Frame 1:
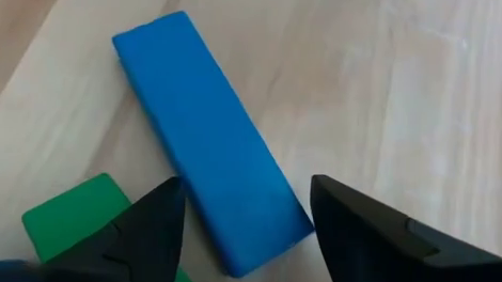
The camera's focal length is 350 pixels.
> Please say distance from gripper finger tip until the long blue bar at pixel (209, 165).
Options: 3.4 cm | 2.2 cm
2.2 cm
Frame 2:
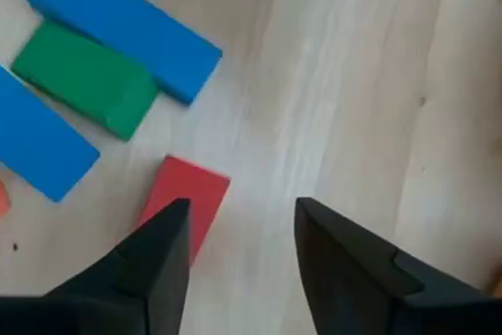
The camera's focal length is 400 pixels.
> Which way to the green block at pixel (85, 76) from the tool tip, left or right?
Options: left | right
left
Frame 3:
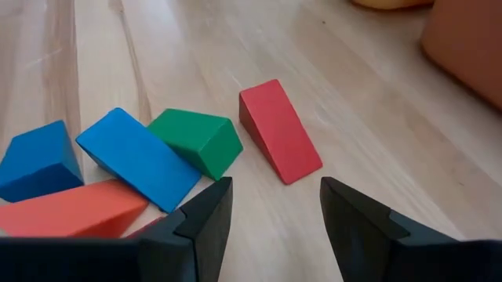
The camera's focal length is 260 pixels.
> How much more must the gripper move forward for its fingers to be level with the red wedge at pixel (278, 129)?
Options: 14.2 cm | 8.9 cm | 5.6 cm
5.6 cm
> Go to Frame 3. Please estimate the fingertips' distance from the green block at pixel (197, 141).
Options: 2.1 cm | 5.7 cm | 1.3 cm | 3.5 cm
5.7 cm
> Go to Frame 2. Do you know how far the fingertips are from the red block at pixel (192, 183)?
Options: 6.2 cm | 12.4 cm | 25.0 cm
6.2 cm
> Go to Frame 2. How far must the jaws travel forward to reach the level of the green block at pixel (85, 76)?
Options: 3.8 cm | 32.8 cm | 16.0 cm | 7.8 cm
7.8 cm
